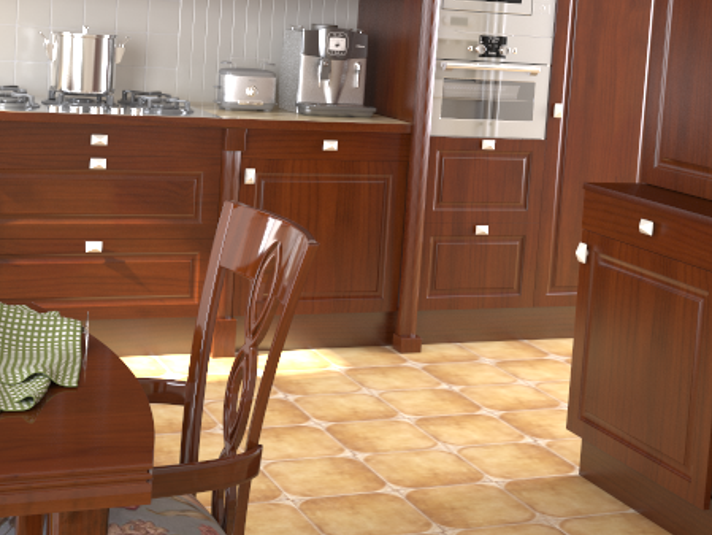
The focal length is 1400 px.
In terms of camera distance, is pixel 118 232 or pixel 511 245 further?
pixel 511 245

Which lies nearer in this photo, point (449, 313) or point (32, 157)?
point (32, 157)

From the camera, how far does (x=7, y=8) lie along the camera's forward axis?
16.1ft

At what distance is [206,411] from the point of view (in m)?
4.19

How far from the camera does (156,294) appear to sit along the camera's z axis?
4.72 meters

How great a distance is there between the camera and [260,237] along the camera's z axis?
6.21ft

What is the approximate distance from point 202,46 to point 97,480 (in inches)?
155

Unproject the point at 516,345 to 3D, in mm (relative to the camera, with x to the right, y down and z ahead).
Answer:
(597, 287, 5235)

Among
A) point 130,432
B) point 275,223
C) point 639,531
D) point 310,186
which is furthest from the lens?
point 310,186

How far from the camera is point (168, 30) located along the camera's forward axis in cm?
514

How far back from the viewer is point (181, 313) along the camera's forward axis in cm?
477

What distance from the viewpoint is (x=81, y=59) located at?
466 cm

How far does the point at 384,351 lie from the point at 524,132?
95 centimetres

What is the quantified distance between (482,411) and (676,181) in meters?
1.12

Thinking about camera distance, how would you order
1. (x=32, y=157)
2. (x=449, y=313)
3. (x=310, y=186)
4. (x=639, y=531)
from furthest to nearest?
(x=449, y=313), (x=310, y=186), (x=32, y=157), (x=639, y=531)

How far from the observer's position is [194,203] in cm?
471

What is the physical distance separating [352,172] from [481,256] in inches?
24.1

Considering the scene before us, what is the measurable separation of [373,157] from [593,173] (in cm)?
91

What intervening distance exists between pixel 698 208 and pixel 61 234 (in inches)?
85.3

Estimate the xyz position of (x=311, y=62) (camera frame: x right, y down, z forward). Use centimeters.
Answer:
(-16, -73, 499)

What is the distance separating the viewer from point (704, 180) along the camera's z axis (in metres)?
3.46

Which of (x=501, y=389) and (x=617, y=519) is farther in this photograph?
(x=501, y=389)

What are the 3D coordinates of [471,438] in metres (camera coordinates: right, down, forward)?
(0.34, 0.49, 4.09)
